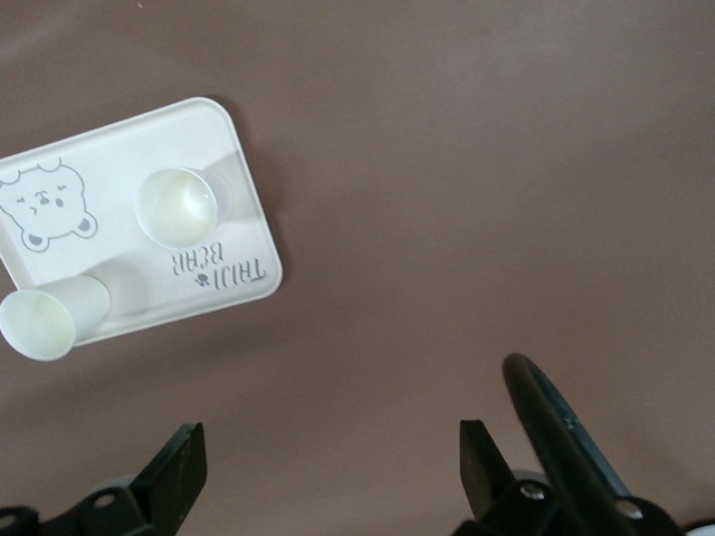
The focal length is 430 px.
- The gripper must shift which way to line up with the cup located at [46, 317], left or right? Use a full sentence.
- To center on the cup located at [46, 317], the arm must translate left.
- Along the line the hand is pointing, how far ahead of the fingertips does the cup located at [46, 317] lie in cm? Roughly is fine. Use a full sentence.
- The forward offset of the cup located at [46, 317] from the gripper's fingertips along the approach axis is 28 cm.
